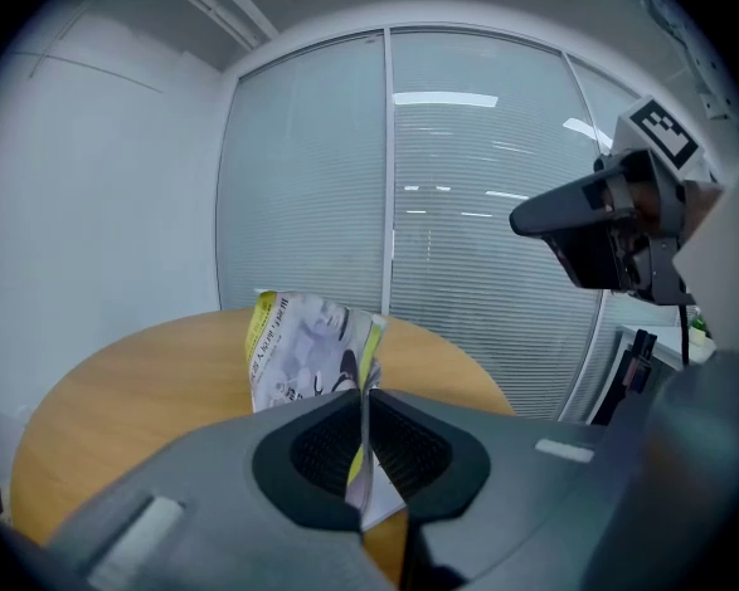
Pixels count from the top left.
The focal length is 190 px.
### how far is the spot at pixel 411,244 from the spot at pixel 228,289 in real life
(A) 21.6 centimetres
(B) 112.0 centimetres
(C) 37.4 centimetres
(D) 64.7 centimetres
B

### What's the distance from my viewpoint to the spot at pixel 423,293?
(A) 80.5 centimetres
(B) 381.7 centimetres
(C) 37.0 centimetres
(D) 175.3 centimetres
A

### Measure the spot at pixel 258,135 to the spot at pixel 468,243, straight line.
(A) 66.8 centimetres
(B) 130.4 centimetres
B

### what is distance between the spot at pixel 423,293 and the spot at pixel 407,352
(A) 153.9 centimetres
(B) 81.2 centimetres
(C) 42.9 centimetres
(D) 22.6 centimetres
C

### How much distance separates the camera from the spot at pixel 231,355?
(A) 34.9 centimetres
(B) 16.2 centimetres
A

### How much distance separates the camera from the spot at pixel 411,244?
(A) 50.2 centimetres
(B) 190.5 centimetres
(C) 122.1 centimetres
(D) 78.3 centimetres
D

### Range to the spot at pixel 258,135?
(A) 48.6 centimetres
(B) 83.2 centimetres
B

